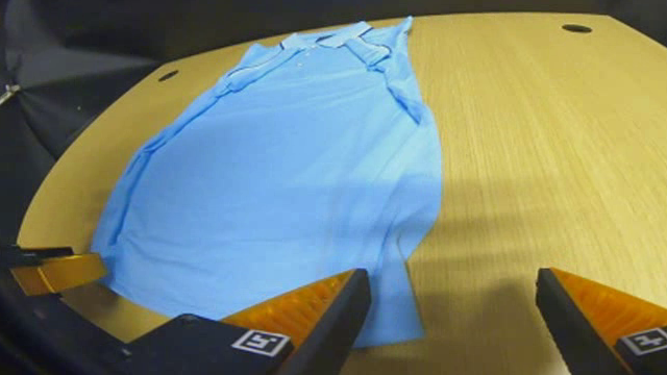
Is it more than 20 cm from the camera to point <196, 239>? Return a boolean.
true
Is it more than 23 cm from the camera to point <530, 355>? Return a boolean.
false
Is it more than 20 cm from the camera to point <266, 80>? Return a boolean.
true
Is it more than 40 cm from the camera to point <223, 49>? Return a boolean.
true
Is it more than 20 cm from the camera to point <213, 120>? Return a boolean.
true
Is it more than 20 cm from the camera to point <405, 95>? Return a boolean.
true
